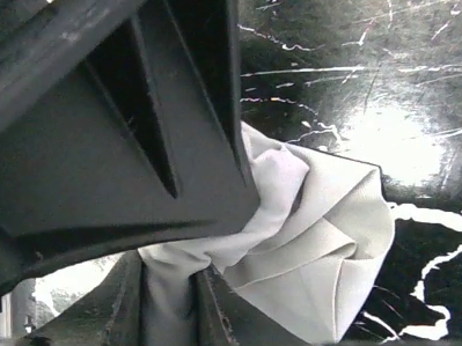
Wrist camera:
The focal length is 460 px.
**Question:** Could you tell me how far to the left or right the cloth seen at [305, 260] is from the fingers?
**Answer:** 42mm right.

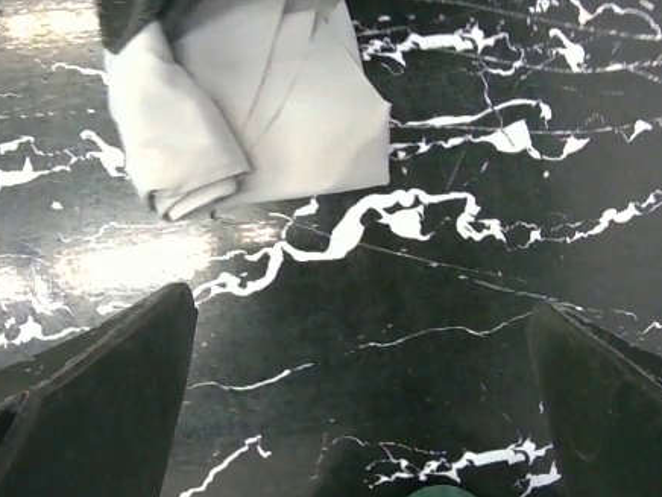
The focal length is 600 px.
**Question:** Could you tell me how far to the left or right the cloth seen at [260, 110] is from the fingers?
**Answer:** 42mm left.

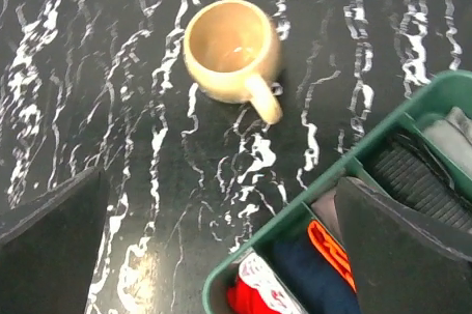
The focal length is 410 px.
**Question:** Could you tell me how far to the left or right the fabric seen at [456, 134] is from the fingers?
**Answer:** 217mm right.

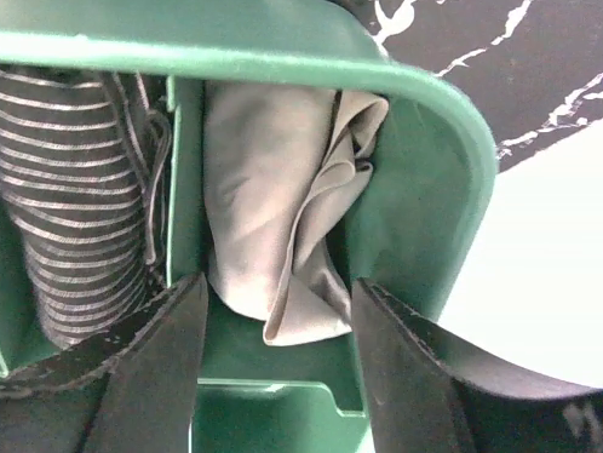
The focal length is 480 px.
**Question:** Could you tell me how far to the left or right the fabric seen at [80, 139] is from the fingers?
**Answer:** 45mm left.

